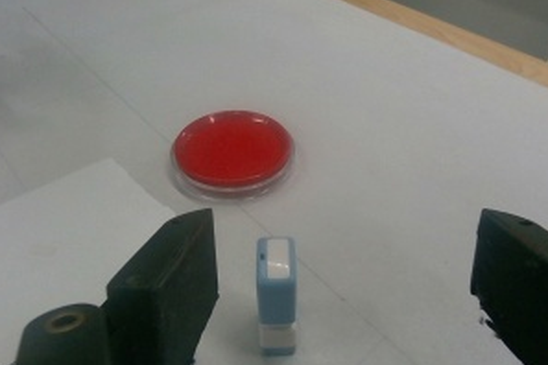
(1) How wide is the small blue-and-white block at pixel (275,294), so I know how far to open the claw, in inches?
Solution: 0.6 inches
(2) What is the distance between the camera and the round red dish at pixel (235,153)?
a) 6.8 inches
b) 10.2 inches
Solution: b
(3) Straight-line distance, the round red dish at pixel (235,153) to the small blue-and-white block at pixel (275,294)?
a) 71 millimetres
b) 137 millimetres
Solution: b
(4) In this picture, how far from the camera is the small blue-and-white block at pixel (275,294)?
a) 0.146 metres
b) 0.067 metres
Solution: a
